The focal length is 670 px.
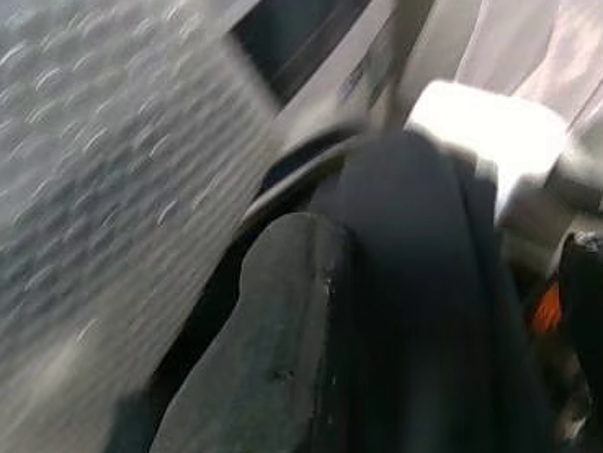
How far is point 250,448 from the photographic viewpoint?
0.194 ft

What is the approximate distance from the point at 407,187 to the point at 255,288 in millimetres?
44

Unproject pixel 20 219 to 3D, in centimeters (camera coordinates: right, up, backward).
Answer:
(-7.6, 0.2, -19.3)

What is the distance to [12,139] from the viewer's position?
178 millimetres

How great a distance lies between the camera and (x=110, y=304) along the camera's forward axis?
0.25m

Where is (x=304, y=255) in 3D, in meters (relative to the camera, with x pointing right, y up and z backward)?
(0.001, -0.003, -0.081)

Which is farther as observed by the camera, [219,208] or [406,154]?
[219,208]

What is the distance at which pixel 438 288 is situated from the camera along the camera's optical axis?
10.3 centimetres

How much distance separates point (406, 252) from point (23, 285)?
0.14 m

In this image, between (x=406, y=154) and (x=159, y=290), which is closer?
(x=406, y=154)

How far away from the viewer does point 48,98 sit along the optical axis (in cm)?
18.0

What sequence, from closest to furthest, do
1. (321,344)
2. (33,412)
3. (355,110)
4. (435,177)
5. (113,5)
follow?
(321,344) → (435,177) → (113,5) → (33,412) → (355,110)

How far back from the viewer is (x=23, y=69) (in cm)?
16.9

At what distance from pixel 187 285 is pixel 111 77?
110 mm

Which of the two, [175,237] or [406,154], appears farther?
[175,237]

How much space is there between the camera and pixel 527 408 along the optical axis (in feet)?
0.35

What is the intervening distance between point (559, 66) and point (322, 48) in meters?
0.20

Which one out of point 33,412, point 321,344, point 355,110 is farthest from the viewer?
point 355,110

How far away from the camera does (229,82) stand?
247 mm

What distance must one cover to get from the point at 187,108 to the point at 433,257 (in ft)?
0.48

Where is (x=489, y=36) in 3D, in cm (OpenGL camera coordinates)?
(15.2, 15.4, -51.9)

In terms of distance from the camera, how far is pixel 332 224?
9.1cm
